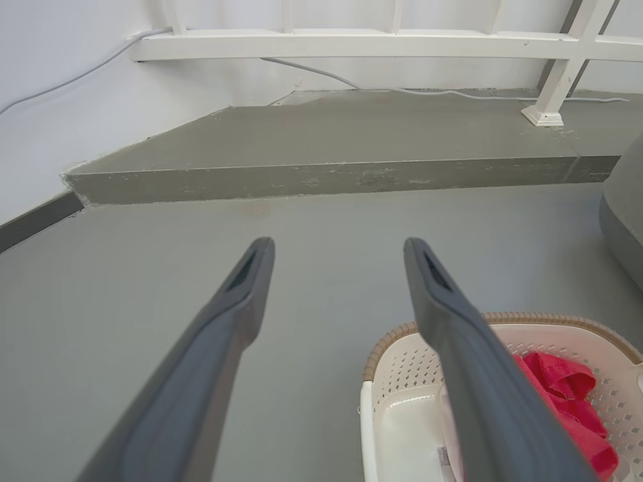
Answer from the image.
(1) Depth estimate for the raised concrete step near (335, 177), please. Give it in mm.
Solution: 635 mm
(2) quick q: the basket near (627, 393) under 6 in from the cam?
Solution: no
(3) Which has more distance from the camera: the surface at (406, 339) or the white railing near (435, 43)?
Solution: the white railing near (435, 43)
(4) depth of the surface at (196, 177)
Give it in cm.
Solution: 60.9 cm
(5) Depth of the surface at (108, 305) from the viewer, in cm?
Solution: 49.7 cm
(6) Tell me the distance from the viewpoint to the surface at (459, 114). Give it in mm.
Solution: 746 mm
